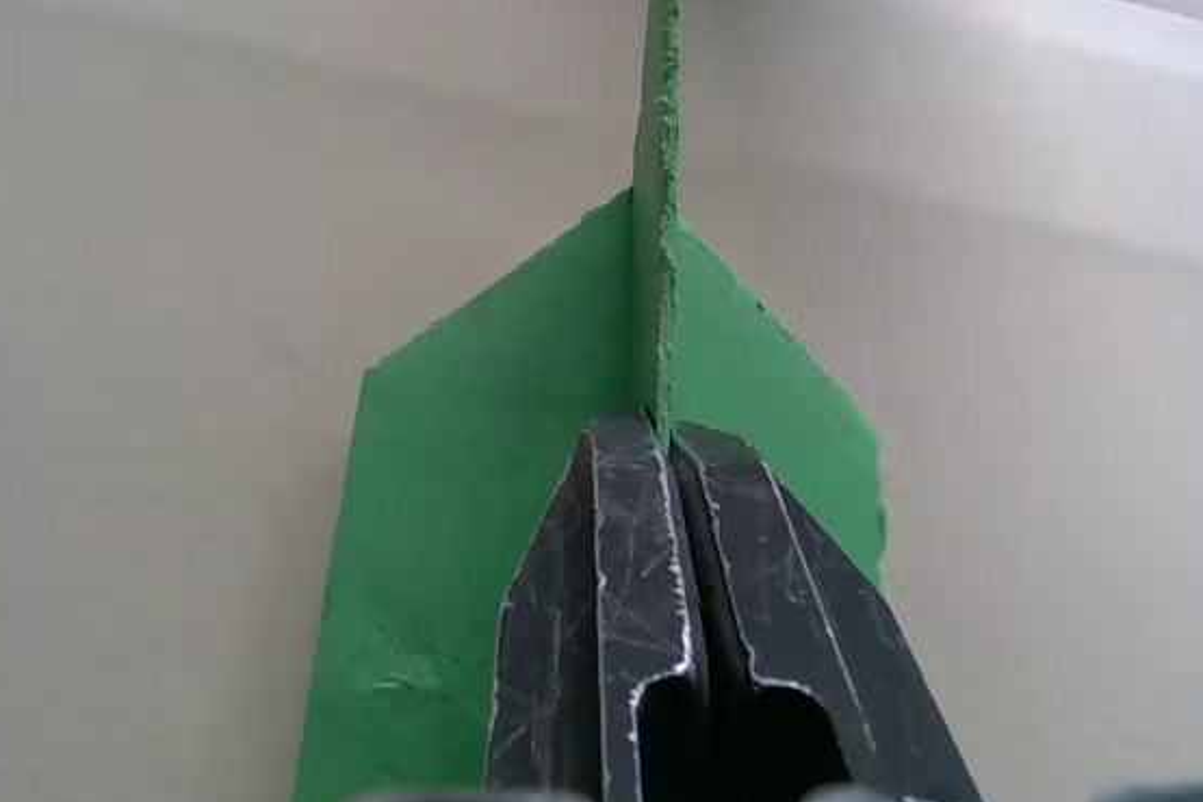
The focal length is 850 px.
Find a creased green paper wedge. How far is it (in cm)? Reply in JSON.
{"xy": [436, 536], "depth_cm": 11.2}
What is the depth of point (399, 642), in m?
0.11
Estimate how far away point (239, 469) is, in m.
0.12
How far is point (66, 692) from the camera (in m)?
0.11
